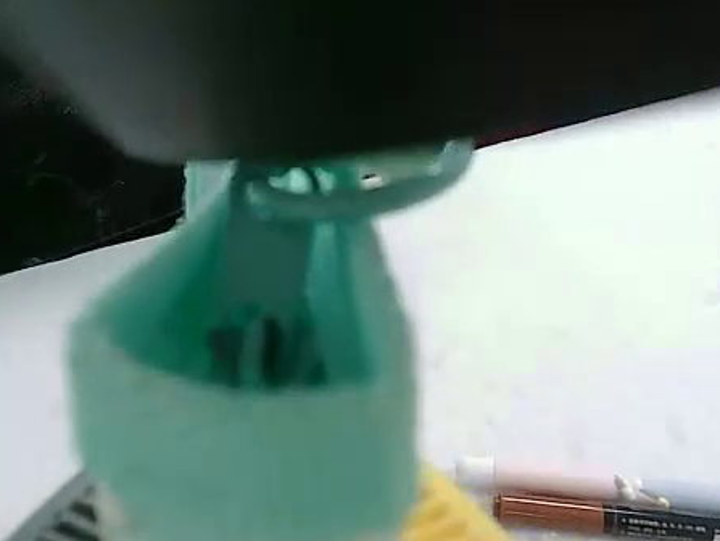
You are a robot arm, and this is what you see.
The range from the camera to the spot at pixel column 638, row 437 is 32.2 cm.
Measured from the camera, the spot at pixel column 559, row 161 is 53.1 cm away.
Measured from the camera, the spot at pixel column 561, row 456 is 31.2 cm away.
